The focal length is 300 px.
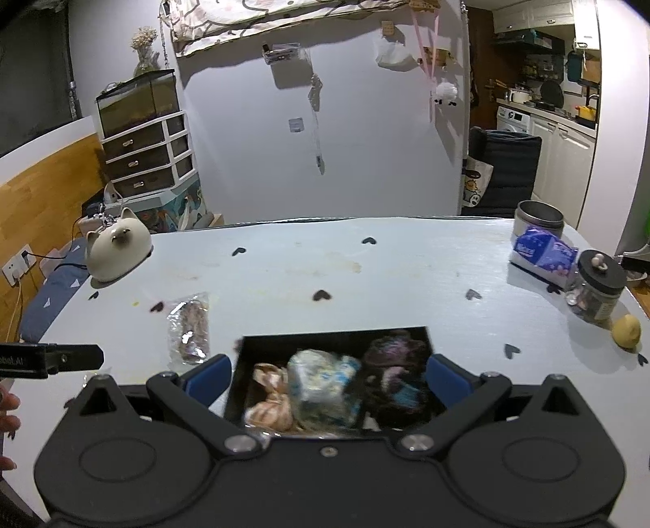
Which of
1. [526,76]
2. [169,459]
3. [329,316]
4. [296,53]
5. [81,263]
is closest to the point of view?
[169,459]

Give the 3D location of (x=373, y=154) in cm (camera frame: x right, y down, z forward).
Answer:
(16.6, -50.4, 112.0)

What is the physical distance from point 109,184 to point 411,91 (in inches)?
54.77

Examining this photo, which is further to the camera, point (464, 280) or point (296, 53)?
point (296, 53)

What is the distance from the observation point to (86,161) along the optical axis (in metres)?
1.011

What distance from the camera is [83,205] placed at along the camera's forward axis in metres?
1.012

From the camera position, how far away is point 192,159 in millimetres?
1136

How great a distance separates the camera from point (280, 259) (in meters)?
0.551

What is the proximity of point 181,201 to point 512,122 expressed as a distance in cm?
278.0

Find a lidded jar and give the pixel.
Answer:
(597,286)

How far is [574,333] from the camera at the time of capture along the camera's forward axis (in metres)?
0.337

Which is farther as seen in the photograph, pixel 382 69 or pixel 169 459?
pixel 382 69

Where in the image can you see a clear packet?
[190, 327]

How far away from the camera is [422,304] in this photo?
426 millimetres

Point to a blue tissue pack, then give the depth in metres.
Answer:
[542, 252], 0.419 metres

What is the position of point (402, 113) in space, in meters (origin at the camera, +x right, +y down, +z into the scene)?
(0.269, -0.642, 1.001)

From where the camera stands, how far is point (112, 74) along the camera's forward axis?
855mm

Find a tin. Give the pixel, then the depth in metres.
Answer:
(539, 217), 0.500 metres

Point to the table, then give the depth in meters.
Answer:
(406, 267), 0.499 meters

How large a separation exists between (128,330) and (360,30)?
1153 millimetres

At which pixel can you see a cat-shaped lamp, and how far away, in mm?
(115,250), 532 mm

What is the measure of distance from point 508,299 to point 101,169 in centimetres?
170.5

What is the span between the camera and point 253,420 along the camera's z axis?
0.264m
